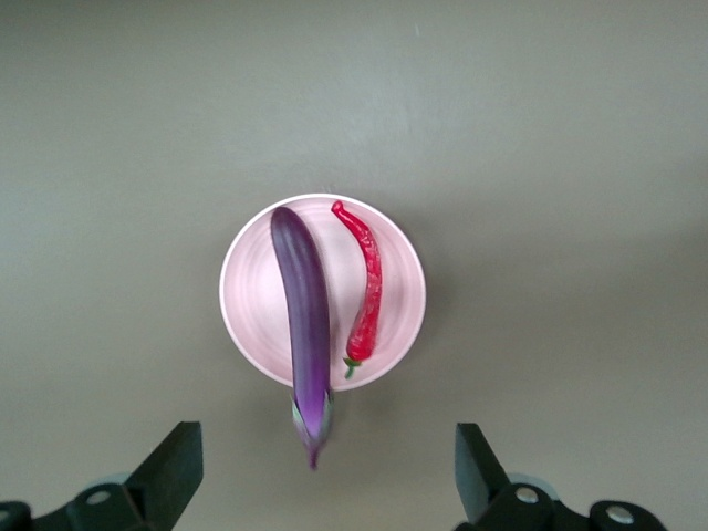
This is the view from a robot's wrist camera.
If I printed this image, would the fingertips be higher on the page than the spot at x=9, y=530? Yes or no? yes
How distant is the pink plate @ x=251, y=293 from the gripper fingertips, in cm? approx. 28.3 centimeters
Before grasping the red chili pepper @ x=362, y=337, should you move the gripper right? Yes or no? yes
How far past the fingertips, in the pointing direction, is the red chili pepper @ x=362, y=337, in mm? approx. 260 millimeters
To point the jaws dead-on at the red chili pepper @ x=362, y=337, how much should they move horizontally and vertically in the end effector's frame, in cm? 1.5 centimeters right, 2.8 centimeters down
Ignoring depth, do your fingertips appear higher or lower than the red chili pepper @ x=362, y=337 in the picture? lower
